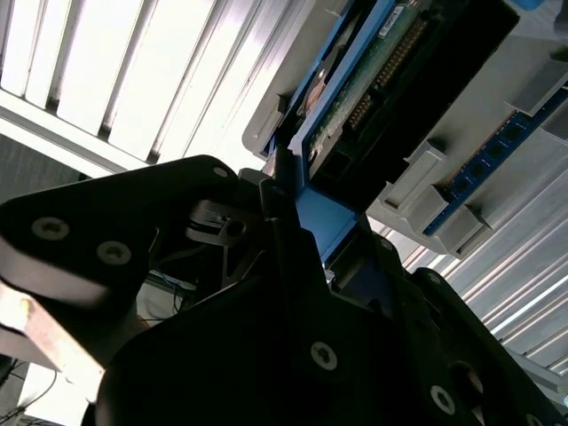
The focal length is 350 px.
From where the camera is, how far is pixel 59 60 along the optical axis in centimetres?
23.9

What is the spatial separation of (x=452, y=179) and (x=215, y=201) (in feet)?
0.74

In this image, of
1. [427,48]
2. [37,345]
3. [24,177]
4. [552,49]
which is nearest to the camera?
[37,345]

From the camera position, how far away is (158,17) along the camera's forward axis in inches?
8.80

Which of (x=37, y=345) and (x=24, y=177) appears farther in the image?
(x=24, y=177)

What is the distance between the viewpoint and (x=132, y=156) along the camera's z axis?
0.904 feet

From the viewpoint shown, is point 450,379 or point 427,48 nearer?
point 450,379

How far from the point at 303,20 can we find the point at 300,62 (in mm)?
25

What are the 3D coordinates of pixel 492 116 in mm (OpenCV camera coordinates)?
(146, -65, 242)

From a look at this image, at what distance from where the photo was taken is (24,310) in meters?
0.07

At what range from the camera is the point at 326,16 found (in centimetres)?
21.7

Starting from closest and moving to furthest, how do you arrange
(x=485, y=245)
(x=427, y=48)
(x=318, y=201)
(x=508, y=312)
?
(x=427, y=48) → (x=318, y=201) → (x=485, y=245) → (x=508, y=312)

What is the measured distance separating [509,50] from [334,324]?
9.32 inches

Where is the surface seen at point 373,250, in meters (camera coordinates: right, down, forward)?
(0.029, 0.013, 0.111)

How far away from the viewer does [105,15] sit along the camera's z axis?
0.733ft

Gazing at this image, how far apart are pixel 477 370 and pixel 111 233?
9.3 cm

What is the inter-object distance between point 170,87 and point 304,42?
0.10 metres

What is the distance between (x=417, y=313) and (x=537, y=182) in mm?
262

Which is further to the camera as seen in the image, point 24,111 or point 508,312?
point 508,312

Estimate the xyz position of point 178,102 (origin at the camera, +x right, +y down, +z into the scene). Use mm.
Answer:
(-75, -78, 252)

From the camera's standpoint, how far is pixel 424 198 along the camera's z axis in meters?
0.27

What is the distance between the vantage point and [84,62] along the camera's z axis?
0.783 ft

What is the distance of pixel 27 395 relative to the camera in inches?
65.94
